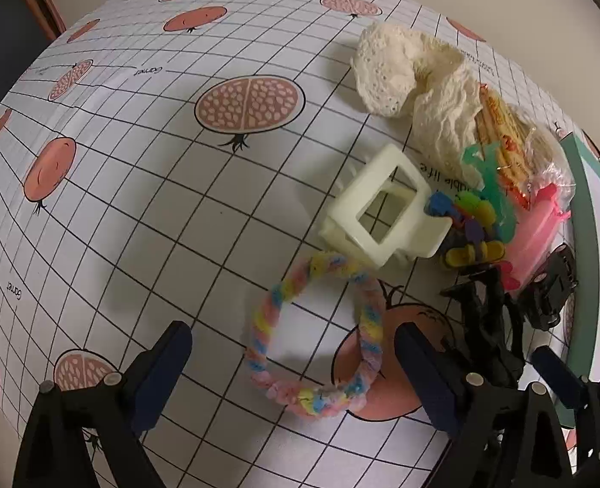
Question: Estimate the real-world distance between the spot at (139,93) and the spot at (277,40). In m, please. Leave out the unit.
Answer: 0.123

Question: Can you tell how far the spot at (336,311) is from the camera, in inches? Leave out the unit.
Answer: 4.8

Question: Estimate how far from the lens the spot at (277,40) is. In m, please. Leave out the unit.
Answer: 0.175

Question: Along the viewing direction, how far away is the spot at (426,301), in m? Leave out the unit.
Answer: 0.125

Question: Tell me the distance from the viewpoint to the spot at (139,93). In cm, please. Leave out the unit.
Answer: 15.6

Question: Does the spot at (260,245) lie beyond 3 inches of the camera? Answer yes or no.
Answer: yes

